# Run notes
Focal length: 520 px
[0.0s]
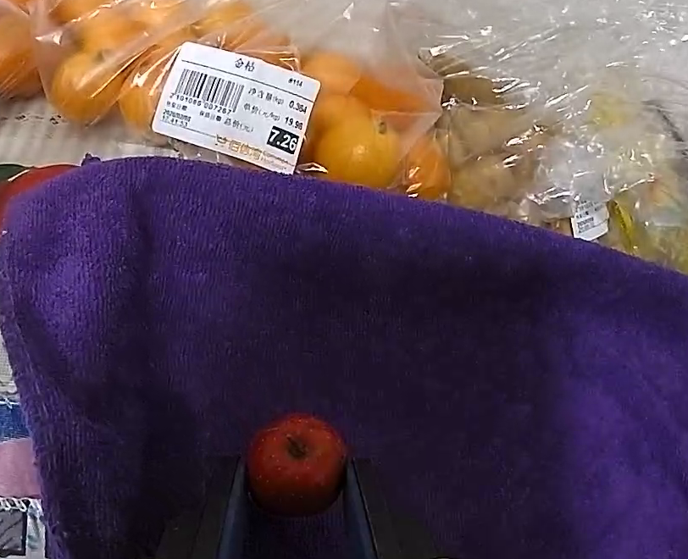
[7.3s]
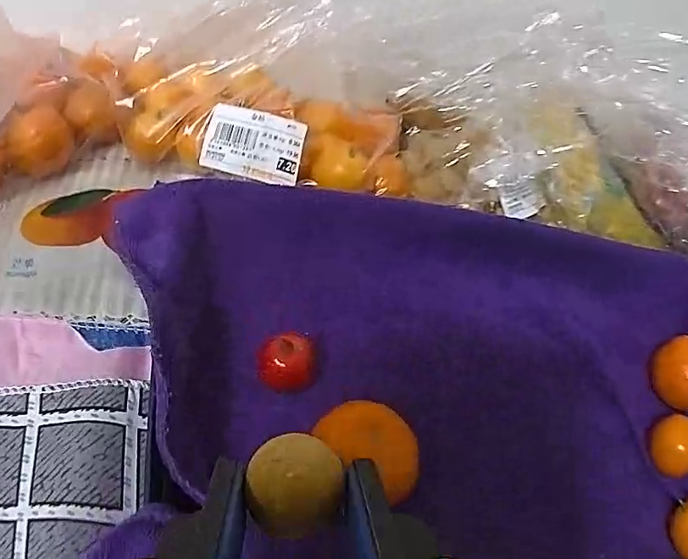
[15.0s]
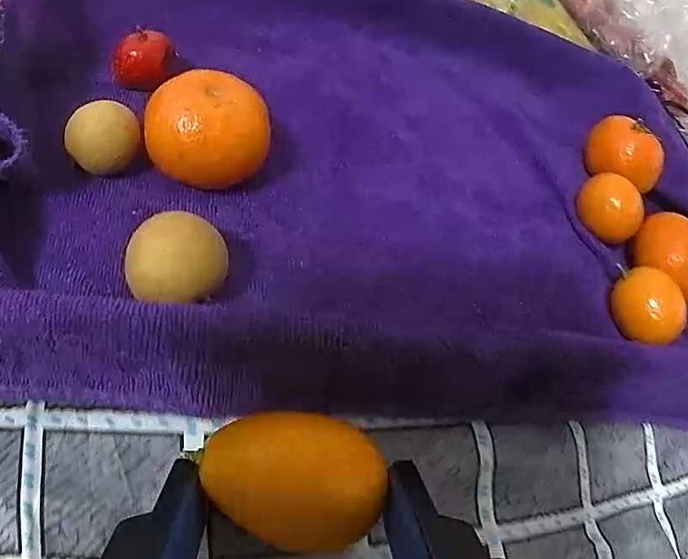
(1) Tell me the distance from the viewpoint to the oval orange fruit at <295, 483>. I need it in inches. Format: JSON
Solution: {"answer_in": 4.0}
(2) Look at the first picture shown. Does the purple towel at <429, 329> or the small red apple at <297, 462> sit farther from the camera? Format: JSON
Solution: {"answer": "purple towel"}
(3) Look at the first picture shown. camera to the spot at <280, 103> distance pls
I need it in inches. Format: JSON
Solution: {"answer_in": 6.8}
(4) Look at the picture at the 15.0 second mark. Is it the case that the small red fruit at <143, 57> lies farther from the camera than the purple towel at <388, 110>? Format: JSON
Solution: {"answer": false}
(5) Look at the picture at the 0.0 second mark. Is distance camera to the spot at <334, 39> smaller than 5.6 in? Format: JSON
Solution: {"answer": false}
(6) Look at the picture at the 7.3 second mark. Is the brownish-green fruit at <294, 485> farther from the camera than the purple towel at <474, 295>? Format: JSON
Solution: {"answer": false}
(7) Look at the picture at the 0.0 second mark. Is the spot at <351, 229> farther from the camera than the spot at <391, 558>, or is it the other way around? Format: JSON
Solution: {"answer": "spot at <351, 229>"}
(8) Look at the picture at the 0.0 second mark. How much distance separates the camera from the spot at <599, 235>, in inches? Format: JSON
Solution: {"answer_in": 8.6}
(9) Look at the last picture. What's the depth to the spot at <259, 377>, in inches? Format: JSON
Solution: {"answer_in": 4.6}
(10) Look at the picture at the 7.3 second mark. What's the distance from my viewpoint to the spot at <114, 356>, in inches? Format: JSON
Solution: {"answer_in": 7.9}
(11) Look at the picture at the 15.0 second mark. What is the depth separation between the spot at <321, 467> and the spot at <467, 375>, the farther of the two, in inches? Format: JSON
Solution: {"answer_in": 1.2}
